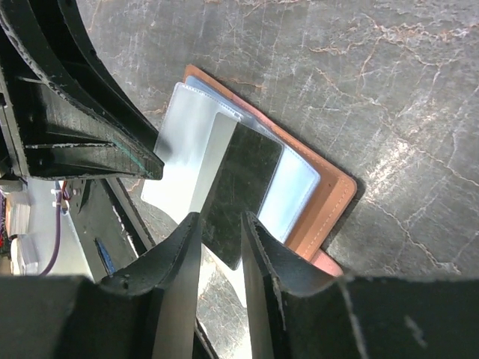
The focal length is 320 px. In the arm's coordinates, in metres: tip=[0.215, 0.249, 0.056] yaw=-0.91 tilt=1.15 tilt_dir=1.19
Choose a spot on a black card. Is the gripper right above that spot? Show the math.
Black card: pixel (242, 182)
Going straight down, the gripper lands at: (275, 212)
Error right in the picture ≈ -0.025 m
Error up in the picture ≈ 0.017 m
Picture right, in the arm's axes = (cos(yaw), sin(yaw)) = (cos(-0.91), sin(-0.91)) = (0.614, -0.790)
Picture up, in the arm's axes = (-sin(yaw), cos(yaw)) = (0.790, 0.614)
Move = error right × picture right + error up × picture up = -0.025 × (0.614, -0.790) + 0.017 × (0.790, 0.614) = (-0.002, 0.030) m
Target = tip + move = (0.215, 0.249) + (-0.002, 0.030) = (0.213, 0.279) m
Length of the move = √((-0.002)² + 0.030²) = 0.030 m
Lined up (within 0.02 m)? 0.030 ≥ 0.02, so no
